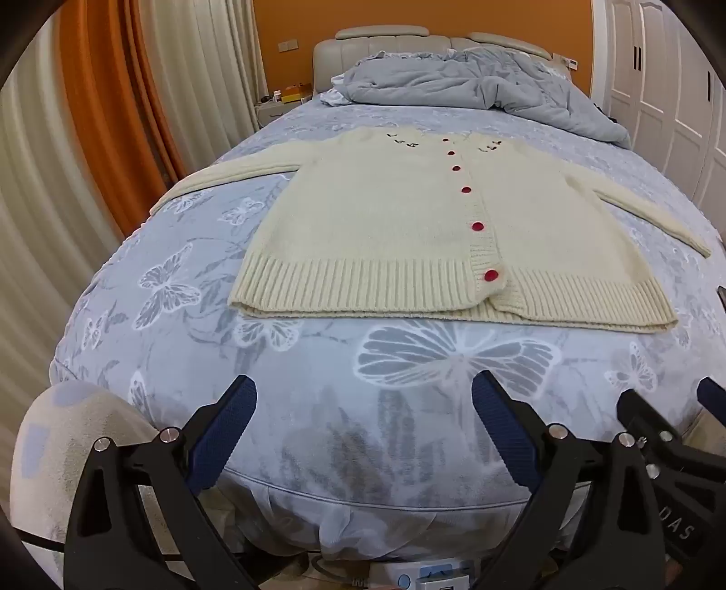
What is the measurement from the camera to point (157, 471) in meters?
0.045

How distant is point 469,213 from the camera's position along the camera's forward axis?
28.6cm

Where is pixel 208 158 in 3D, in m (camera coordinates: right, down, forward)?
(-0.879, -0.775, 1.276)

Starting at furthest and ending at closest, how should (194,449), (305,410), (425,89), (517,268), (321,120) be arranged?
(425,89), (321,120), (517,268), (305,410), (194,449)

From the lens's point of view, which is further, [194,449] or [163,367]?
[163,367]

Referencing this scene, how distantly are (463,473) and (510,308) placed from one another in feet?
0.428

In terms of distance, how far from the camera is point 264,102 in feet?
5.426

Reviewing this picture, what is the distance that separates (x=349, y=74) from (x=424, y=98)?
1.997ft

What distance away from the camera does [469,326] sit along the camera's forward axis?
0.204m

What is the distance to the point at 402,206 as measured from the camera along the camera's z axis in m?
0.312

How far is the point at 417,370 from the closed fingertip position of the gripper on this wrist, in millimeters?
69

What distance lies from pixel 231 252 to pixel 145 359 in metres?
0.157

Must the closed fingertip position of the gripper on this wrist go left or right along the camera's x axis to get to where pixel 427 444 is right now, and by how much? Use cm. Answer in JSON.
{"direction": "right", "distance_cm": 4.1}

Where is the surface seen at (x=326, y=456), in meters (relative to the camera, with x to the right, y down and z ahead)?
(-0.022, 0.101, 0.152)

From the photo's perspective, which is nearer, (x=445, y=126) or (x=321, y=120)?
(x=445, y=126)

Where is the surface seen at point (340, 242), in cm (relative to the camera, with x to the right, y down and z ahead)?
(-2.1, -5.2, 27.5)

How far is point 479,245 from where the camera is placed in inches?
9.76

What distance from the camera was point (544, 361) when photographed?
0.174 m

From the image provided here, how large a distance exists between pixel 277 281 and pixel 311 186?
0.181m

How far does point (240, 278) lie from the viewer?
229 mm

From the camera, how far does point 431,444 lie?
0.493ft

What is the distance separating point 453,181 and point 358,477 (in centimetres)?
35.6

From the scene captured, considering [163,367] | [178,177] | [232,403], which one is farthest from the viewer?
[178,177]

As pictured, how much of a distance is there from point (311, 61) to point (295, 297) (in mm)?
2200

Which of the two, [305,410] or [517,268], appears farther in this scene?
[517,268]

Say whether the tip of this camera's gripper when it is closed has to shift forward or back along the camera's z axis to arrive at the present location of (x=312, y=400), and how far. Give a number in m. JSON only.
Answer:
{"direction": "forward", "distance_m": 0.046}

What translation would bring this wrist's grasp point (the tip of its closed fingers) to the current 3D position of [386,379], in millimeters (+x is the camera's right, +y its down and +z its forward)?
(17, 23, 53)
